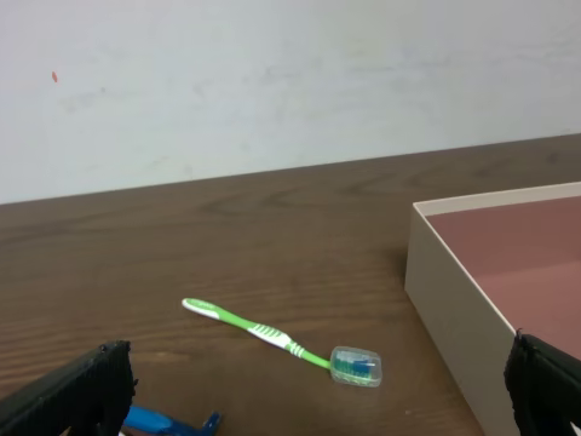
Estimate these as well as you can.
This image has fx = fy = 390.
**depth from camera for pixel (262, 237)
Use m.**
Roughly 0.462m from the viewpoint.

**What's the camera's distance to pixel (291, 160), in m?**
It's roughly 0.627m from the lens.

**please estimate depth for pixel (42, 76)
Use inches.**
I'd estimate 20.6in.

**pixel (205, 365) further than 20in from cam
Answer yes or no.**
No.

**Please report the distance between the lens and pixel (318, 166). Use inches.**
Maybe 24.9in.

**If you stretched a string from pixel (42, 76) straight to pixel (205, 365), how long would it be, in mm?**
Just about 445mm.

